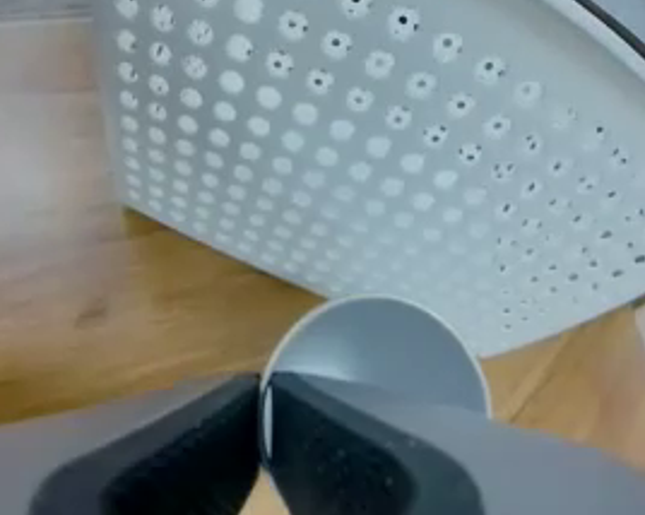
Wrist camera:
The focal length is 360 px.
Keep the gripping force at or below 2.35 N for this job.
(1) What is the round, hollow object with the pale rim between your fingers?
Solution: a cup
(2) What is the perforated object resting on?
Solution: a wooden surface
(3) Compute the depth of the surface at column 465, row 54 in camera coordinates. In metres, please. Use a full sentence.
Solution: In this image, the depth of the surface at column 465, row 54 is roughly 0.097 m.
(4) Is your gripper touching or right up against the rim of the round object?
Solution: yes
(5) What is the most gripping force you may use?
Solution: 2.35 N
